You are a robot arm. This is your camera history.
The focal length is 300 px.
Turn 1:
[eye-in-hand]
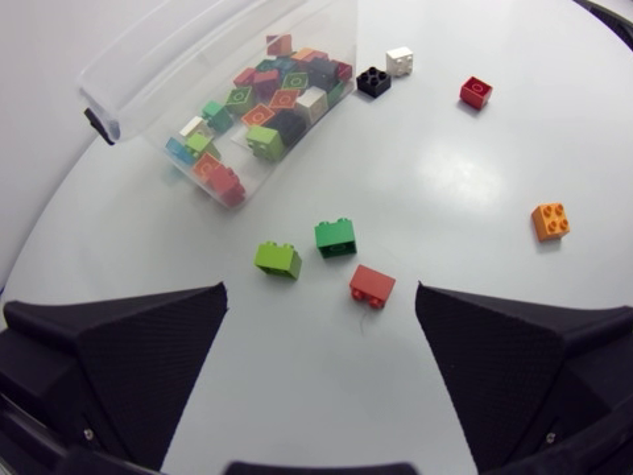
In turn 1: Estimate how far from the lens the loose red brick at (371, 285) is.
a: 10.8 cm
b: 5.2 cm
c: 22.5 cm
c
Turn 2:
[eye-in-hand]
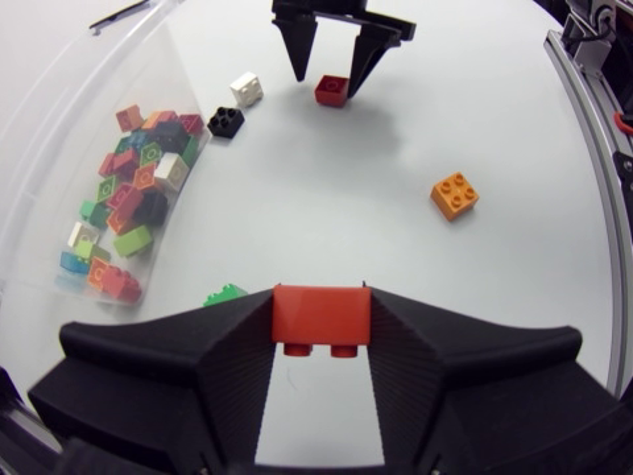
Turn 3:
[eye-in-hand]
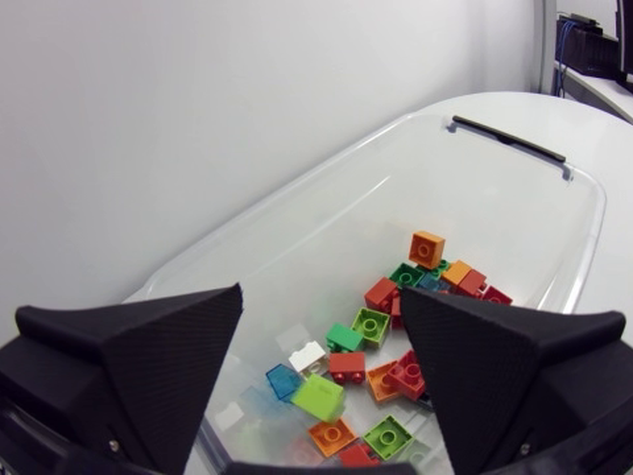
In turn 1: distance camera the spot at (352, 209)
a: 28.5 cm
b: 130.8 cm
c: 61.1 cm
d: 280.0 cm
a
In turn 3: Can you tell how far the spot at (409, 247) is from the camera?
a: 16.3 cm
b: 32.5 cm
b
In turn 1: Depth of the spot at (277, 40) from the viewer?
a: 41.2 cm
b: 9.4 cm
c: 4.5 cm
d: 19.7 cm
d
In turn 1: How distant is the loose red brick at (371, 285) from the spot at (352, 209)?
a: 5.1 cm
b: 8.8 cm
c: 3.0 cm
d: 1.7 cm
b
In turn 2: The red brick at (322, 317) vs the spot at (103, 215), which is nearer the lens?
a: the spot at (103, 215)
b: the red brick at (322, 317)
b
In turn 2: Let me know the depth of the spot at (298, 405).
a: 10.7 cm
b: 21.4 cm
b
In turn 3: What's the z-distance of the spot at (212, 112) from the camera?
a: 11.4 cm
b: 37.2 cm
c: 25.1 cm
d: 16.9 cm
b
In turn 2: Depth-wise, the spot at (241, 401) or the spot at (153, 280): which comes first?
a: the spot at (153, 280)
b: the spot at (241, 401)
b
